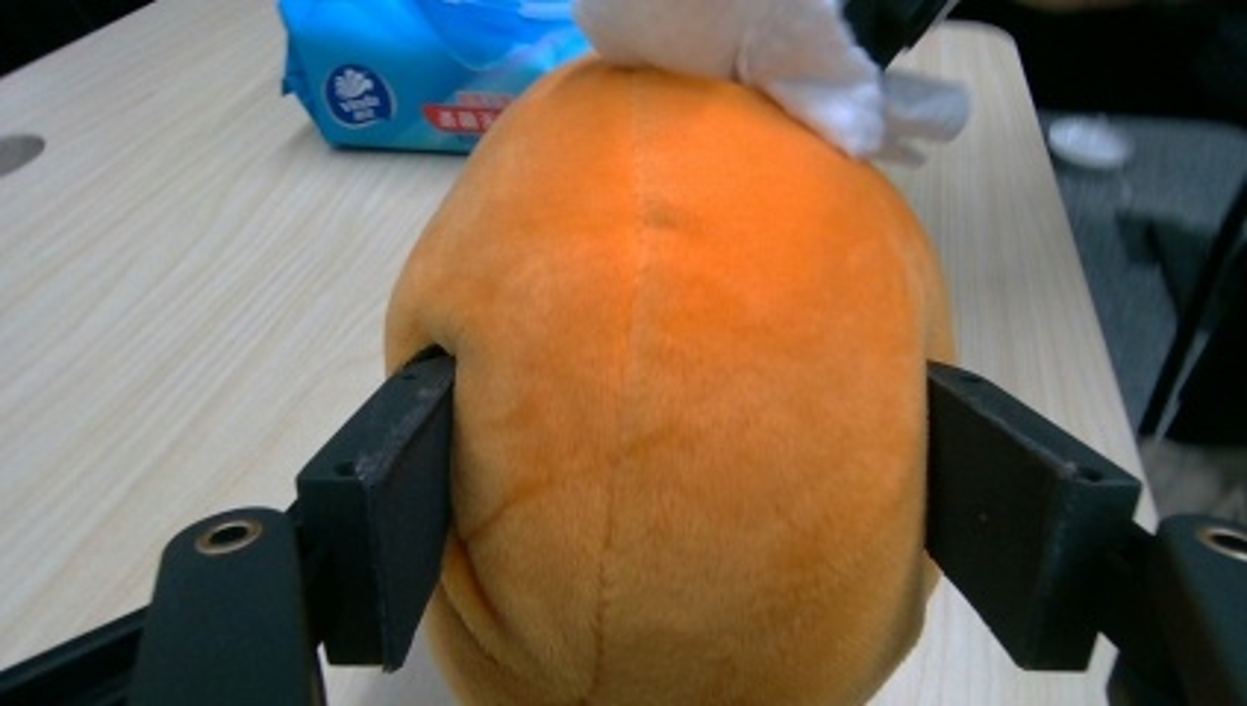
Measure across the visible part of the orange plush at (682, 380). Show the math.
Physical span ≈ 5.9 cm
Edge pixels: (457, 380), (924, 380)
Span in the image = 924 − 457 = 467 px
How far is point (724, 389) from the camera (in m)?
0.07
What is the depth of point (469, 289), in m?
0.08
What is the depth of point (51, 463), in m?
0.20
